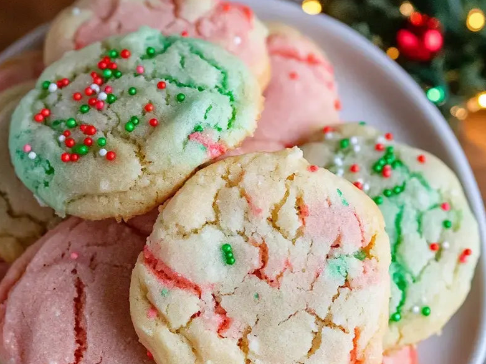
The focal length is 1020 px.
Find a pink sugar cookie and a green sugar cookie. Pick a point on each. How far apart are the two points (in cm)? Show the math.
Pink sugar cookie: pixel (86, 354), depth ~ 31.3 cm
Green sugar cookie: pixel (129, 121), depth ~ 30.3 cm
Offset across the image ~ 7.2 cm
Depth offset = 31.3 - 30.3 = 1.0 cm
Distance = sqrt(offset across the image**2 + depth offset**2) = sqrt(7.2**2 + 1.0**2) = 7.3 cm
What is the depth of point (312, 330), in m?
0.29
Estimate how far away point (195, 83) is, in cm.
30.7
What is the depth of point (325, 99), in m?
0.36
